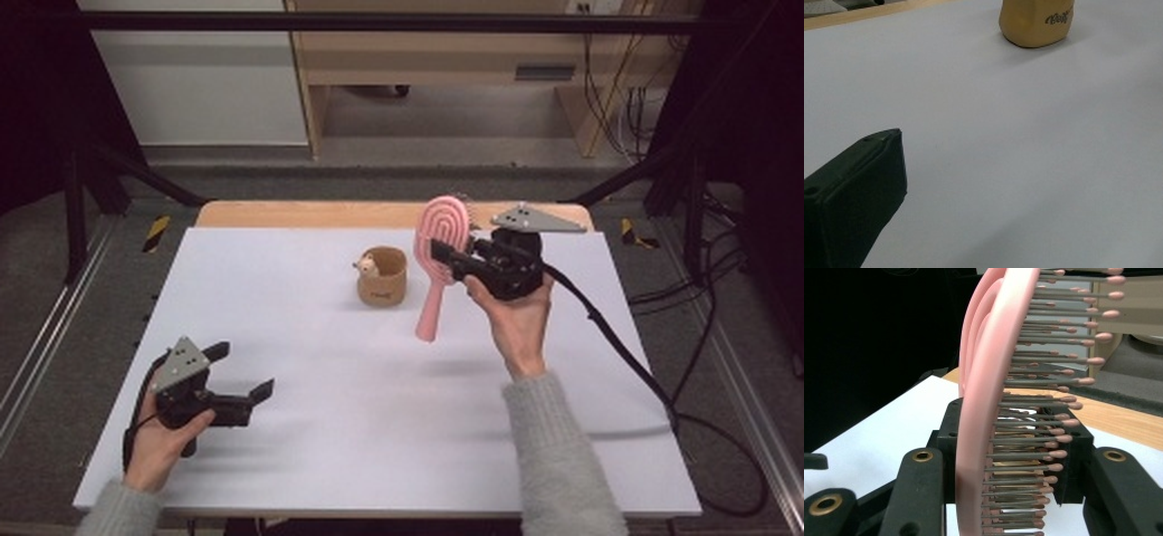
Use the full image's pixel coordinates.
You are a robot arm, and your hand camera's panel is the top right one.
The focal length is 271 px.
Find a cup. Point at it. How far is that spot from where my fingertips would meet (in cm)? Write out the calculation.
Where the fingertips would meet: at (1031, 139), depth: about 11.4 cm
Cup: at (1036, 16), depth: about 27.8 cm
Ahead = object depth - fingertip depth = 27.8 - 11.4 = 16.4 cm
Right of the fingertips: about 2.0 cm
Down from the fingertips: about -11.6 cm
Straight-line distance = sqrt(ahead^2 + right^2 + down^2) = sqrt(16.4^2 + 2.0^2 + (-11.6)^2) = 20.2 cm
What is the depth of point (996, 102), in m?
0.232
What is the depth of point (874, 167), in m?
0.071
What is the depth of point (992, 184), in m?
0.172
